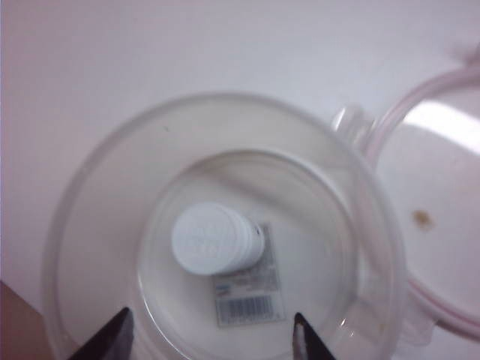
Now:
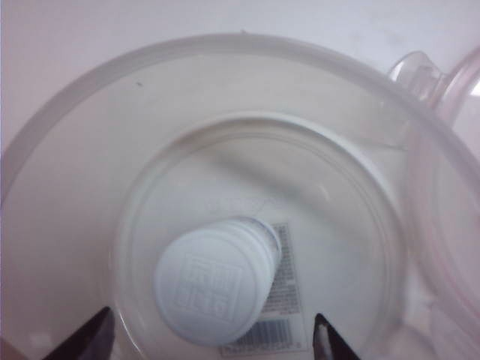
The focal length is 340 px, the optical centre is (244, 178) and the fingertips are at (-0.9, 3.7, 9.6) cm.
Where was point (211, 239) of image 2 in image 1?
[209, 208]
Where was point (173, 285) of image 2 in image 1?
[184, 238]
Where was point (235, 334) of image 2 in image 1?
[221, 266]
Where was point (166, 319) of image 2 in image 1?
[178, 261]
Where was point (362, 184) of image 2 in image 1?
[323, 195]
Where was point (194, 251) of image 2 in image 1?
[198, 216]
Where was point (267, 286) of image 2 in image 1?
[245, 245]
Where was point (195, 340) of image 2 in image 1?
[196, 271]
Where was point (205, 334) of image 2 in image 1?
[202, 266]
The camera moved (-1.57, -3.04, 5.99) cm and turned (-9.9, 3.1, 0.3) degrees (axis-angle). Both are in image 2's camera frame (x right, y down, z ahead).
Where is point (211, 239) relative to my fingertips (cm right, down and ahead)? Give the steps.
Same point in image 1: (209, 208)
Lens distortion: small
Corrected for the turn = (209, 208) rotated by (9.9, -3.1, -0.3) degrees = (190, 149)
Parallax in y = 149 - 239 = -90 px
Pixels from centre = 149 - 178 = -29 px
Depth = (focal length * move down - pixels from centre * move ahead) / parallax = (340 * (-3.04) - (-29) * 5.99) / (-90) = (-1033.6 - (-173.71)) / (-90) = -859.89 / (-90) = 9.6 cm
Right of the camera = (x - centre x) * depth / focal length = (211 - 244) * 9.6 / 340 = -0.9 cm
Down from the camera = (y - centre y) * depth / focal length = (239 - 178) * 9.6 / 340 = 1.7 cm
Offset = (right, down, depth) - fingertips = (-0.9, 1.7, 9.6) - (-0.9, 3.7, 9.6) = (0.0, -2.0, 0.0) cm
Is that point where the fingertips would close? maybe
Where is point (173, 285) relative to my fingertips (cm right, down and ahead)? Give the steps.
Same point in image 1: (184, 238)
Lens distortion: small
Corrected for the turn = (184, 238) rotated by (9.9, -3.1, -0.3) degrees = (166, 179)
Parallax in y = 179 - 285 = -106 px
Pixels from centre = 179 - 178 = 1 px
Depth = (focal length * move down - pixels from centre * move ahead) / parallax = (340 * (-3.04) - 1 * 5.99) / (-106) = (-1033.6 - 5.99) / (-106) = -1039.59 / (-106) = 9.8 cm
Right of the camera = (x - centre x) * depth / focal length = (173 - 244) * 9.8 / 340 = -2.0 cm
Down from the camera = (y - centre y) * depth / focal length = (285 - 178) * 9.8 / 340 = 3.1 cm
Offset = (right, down, depth) - fingertips = (-2.0, 3.1, 9.8) - (-0.9, 3.7, 9.6) = (-1.1, -0.6, 0.2) cm
Is that point where the fingertips would close? maybe
